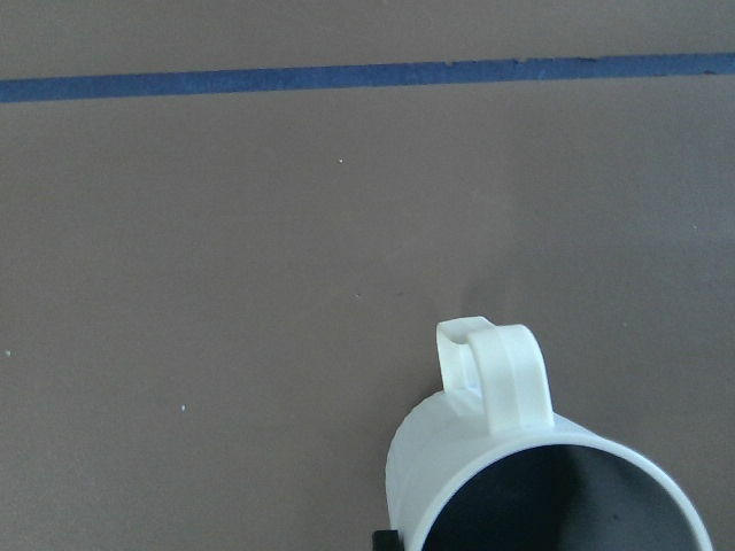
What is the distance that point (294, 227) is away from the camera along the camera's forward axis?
0.238 m

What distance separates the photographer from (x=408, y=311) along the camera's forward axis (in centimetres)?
24.1

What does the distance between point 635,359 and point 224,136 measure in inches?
8.34

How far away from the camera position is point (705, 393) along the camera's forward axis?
0.811 feet

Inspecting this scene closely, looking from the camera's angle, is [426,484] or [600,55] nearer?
[426,484]

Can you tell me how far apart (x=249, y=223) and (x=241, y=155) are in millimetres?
30

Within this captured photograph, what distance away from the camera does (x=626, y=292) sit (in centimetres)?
24.5

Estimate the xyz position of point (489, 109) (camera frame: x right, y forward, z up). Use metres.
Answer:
(0.055, 0.240, 0.076)

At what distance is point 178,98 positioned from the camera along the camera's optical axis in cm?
23.4

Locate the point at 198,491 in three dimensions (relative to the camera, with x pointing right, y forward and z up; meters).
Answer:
(-0.076, 0.238, -0.095)

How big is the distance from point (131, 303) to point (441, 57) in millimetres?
176

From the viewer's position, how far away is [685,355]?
24.6 cm

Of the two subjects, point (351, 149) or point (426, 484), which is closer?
point (426, 484)

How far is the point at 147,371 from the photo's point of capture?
0.236 meters

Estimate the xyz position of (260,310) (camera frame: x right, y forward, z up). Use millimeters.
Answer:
(-48, 238, -14)

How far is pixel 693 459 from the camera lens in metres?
0.247

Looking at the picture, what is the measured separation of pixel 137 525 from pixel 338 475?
0.092 metres

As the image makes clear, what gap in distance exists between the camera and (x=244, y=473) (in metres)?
0.239

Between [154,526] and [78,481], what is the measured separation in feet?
0.128

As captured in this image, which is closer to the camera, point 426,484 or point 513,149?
point 426,484

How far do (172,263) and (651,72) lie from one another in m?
0.232
